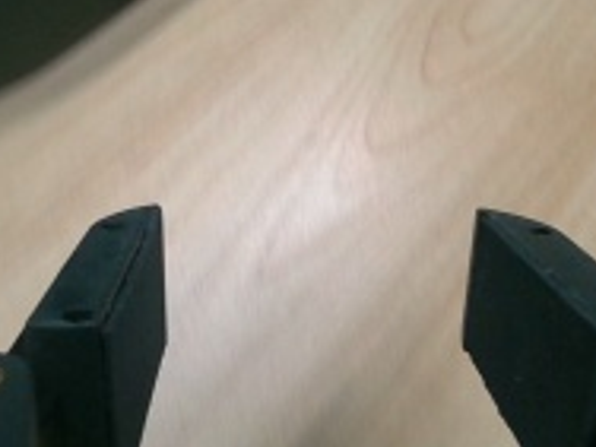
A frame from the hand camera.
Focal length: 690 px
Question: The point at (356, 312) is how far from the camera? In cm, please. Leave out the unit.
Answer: 15.3

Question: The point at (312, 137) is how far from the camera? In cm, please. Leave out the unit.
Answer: 18.2

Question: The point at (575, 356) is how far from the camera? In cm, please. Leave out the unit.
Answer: 7.6

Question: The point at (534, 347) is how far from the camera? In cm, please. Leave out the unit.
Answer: 8.5

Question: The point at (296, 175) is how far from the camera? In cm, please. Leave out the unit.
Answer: 17.5

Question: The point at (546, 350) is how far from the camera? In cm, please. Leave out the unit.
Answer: 8.2

